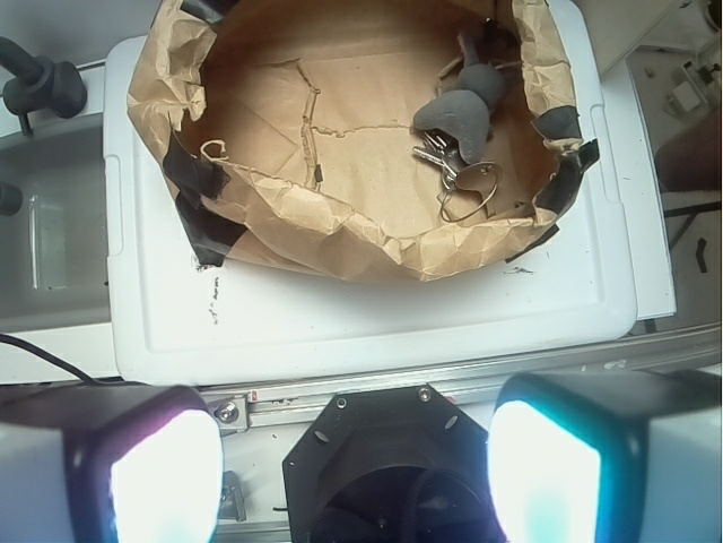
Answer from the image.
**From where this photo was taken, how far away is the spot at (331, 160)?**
295 millimetres

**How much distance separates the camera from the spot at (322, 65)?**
303 millimetres

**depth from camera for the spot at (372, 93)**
301 millimetres

